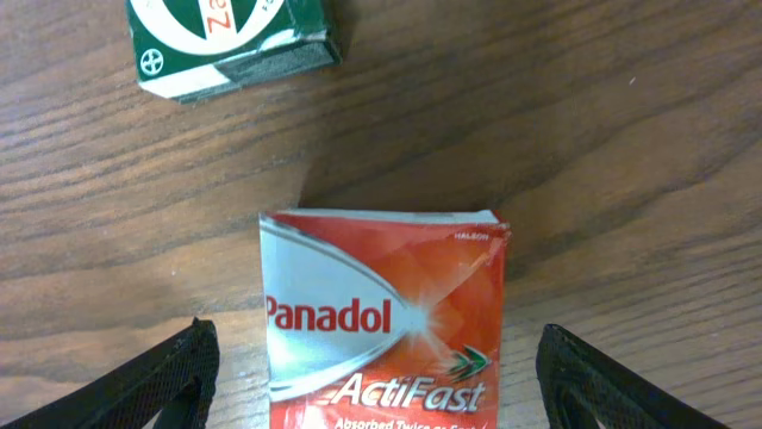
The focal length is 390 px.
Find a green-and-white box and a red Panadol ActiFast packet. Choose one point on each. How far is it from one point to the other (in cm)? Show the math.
Green-and-white box: at (216, 45), depth ≈ 11.7 cm
Red Panadol ActiFast packet: at (385, 279), depth ≈ 10.3 cm
Offset across the image ≈ 8.6 cm
Depth offset = 11.7 - 10.3 = 1.4 cm
Total distance = sqrt(offset across the image^2 + depth offset^2) = sqrt(8.6^2 + 1.4^2) = 8.7 cm
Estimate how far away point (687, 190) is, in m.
0.126
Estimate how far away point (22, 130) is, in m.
0.156
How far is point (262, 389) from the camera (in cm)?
14.6
